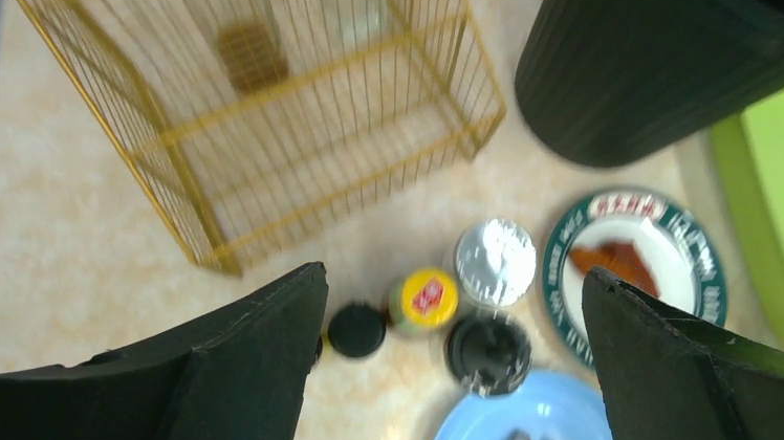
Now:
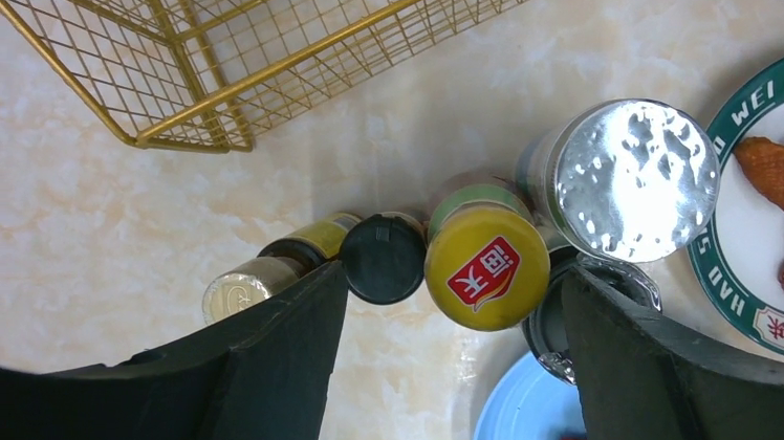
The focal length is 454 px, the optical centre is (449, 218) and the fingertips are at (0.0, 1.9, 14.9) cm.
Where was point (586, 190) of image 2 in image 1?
[474, 261]
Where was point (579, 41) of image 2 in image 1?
[464, 196]
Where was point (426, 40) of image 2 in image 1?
[367, 201]
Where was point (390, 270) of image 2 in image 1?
[363, 334]
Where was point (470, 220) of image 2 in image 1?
[419, 273]
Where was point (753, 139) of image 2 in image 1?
[577, 247]
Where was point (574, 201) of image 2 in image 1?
[469, 269]
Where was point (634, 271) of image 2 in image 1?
[510, 318]
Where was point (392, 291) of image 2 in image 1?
[363, 347]
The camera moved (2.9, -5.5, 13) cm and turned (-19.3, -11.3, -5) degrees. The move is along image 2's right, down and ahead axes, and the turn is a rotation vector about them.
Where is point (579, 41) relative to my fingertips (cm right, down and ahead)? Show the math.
Match in image 1: (464, 196)
Lens distortion: small
Corrected for the turn = (464, 196) rotated by (19.3, 11.3, 5) degrees = (570, 36)
Shift in x = 570 - 579 = -9 px, too small to triangulate
Depth ≈ 29.2 cm
Right of the camera = (x - centre x) × depth / focal length = (579 - 449) × 29.2 / 454 = 8.4 cm
Down from the camera = (y - centre y) × depth / focal length = (41 - 218) × 29.2 / 454 = -11.4 cm
From the fingertips = (right, down, depth) - fingertips = (8.4, -11.4, 29.2) - (0.0, 1.9, 14.9) = (8.4, -13.3, 14.3) cm
Between the fingers? no
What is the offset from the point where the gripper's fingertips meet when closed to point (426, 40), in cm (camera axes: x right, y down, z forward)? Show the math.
Match in image 1: (367, 201)
Lens distortion: small
Corrected for the turn = (367, 201) rotated by (19.3, 11.3, 5) degrees = (464, 37)
Shift in x = 464 - 426 = 38 px
Pixels from centre = 464 - 449 = 15 px
Depth = (focal length × move right - pixels from centre × move ahead) / shift = (454 × 2.9 - 15 × 13) / 38 = (1316.6 - 195) / 38 = 1121.6 / 38 = 29.5 cm
Right of the camera = (x - centre x) × depth / focal length = (426 - 449) × 29.5 / 454 = -1.5 cm
Down from the camera = (y - centre y) × depth / focal length = (40 - 218) × 29.5 / 454 = -11.6 cm
From the fingertips = (right, down, depth) - fingertips = (-1.5, -11.6, 29.5) - (0.0, 1.9, 14.9) = (-1.5, -13.5, 14.6) cm
Between the fingers? no
